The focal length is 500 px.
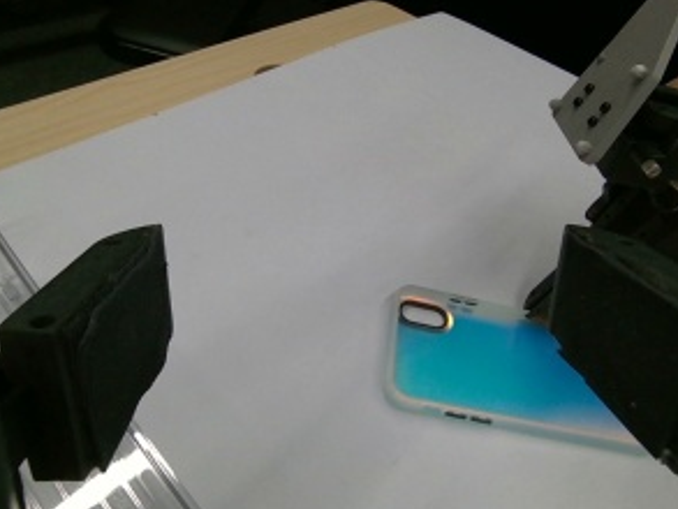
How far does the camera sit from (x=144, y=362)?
87mm

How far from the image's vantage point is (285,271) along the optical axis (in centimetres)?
30.3

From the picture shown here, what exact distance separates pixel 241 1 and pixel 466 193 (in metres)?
0.85

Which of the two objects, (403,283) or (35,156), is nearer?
(403,283)

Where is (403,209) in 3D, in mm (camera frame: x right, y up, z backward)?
(46, 32, -356)

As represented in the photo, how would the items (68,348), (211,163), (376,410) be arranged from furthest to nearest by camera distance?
(211,163) > (376,410) > (68,348)

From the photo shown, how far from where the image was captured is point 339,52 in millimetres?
496

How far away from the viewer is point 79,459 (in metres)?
0.07

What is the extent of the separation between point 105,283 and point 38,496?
0.599 feet

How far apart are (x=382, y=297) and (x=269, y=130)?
0.17 meters

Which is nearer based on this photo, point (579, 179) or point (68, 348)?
point (68, 348)

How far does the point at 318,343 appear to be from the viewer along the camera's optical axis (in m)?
0.27

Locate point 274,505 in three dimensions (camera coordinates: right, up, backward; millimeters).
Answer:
(-28, -108, -216)

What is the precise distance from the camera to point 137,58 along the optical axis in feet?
3.04

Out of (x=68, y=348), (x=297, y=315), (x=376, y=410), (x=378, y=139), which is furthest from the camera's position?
(x=378, y=139)

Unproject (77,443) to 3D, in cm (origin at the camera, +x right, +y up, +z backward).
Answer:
(-3.6, -2.6, -6.8)

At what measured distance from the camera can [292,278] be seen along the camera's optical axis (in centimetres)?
30.0

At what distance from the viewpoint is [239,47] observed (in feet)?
1.70

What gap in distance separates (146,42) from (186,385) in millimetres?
838

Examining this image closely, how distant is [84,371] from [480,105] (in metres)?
0.46

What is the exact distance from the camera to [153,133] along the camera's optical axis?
0.37m

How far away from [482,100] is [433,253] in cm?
21.6

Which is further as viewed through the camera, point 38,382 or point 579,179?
point 579,179
